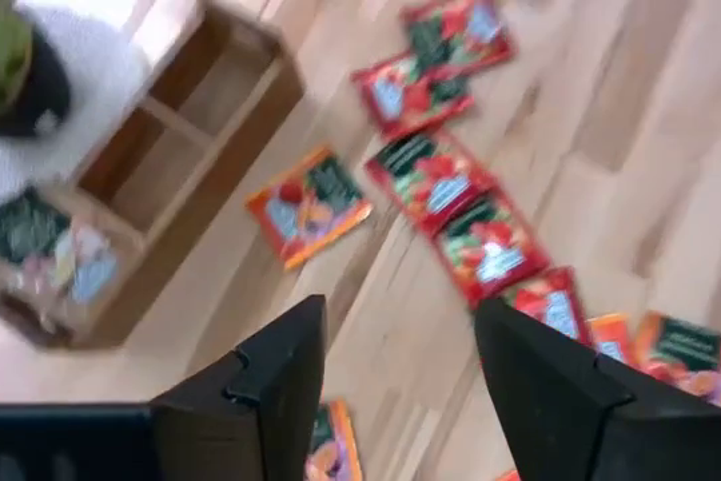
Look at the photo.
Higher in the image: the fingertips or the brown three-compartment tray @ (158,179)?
the brown three-compartment tray @ (158,179)

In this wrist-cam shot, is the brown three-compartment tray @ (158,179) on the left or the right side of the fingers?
left

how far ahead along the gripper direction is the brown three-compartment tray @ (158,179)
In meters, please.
roughly 0.223 m

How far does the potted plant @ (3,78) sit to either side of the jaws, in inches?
left: 9.6 in

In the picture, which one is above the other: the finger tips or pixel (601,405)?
the finger tips

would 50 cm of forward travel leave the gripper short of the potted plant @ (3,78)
no

